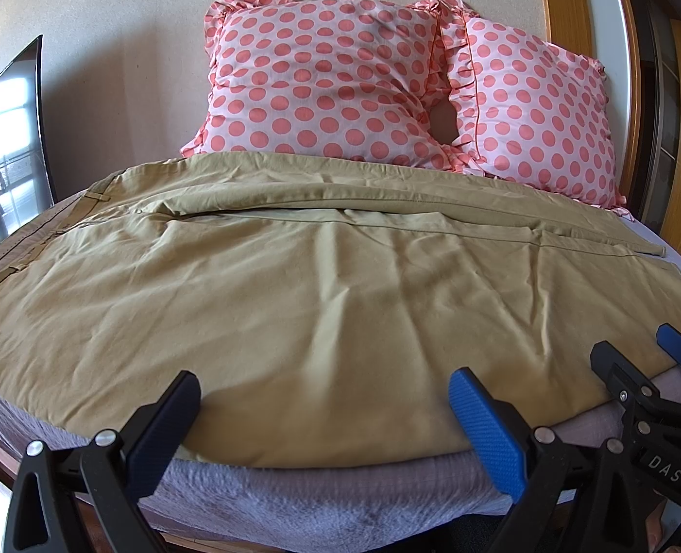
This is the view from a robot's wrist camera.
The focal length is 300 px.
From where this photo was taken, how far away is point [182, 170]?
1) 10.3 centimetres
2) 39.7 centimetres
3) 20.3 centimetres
2) 39.7 centimetres
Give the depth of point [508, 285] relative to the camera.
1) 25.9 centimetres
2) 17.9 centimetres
2) 17.9 centimetres
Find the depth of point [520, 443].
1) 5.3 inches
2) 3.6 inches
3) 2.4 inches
3) 2.4 inches
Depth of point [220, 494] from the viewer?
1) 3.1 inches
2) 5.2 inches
1) 3.1 inches
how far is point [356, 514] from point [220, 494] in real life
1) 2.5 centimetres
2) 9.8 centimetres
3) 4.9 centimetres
3) 4.9 centimetres
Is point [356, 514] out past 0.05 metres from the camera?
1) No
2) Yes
2) Yes
